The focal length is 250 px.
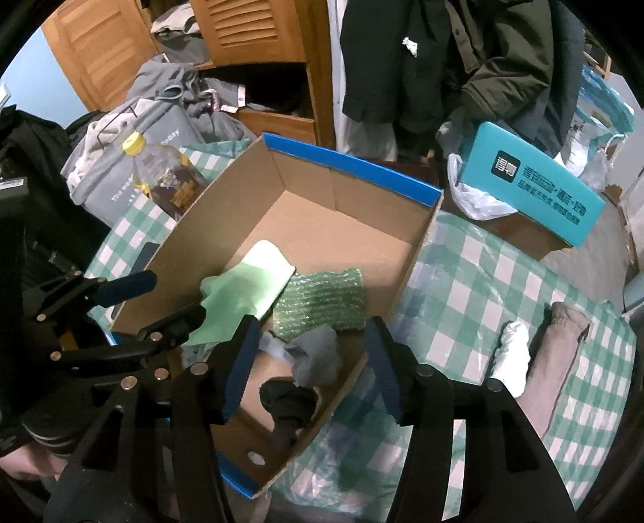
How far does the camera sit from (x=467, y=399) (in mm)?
62

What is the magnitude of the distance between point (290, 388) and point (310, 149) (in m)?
0.254

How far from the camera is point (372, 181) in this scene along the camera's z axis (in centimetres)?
24.2

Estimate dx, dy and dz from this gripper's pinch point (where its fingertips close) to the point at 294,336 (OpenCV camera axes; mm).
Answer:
(-21, 48, 137)

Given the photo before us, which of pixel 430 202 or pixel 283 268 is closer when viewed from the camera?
pixel 430 202

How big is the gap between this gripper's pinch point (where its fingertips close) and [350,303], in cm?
14.7

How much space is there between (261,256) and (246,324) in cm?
22.7

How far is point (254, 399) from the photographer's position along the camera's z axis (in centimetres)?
24.8

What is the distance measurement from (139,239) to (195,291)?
21.6 centimetres

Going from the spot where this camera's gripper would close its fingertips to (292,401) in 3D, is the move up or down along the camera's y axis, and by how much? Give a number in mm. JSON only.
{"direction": "down", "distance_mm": 98}

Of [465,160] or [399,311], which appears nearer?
[399,311]

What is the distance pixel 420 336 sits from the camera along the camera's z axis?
24.8cm

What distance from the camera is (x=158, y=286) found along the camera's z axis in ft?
0.805

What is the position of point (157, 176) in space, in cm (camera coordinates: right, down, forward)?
(-19.4, -10.5, 25.5)

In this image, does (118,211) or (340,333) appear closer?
(340,333)

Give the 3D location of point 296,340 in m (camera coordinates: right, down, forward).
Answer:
(-0.016, 0.081, 0.240)

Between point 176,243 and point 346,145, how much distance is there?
58.2 centimetres

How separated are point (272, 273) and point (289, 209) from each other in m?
0.108

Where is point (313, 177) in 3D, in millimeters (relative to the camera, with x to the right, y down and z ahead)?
(2, -104, 300)

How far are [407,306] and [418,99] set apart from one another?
0.405 metres

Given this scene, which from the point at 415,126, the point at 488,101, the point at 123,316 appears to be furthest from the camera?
the point at 415,126

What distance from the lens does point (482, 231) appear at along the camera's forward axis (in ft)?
0.935

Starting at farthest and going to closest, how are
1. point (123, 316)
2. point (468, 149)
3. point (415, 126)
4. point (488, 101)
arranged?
point (415, 126) → point (468, 149) → point (488, 101) → point (123, 316)

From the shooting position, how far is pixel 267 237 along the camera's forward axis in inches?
13.50

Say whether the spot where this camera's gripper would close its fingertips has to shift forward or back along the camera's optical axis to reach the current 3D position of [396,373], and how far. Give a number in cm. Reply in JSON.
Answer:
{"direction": "back", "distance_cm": 5.3}

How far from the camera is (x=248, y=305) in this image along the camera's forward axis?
0.251 metres

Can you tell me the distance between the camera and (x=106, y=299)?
131 mm
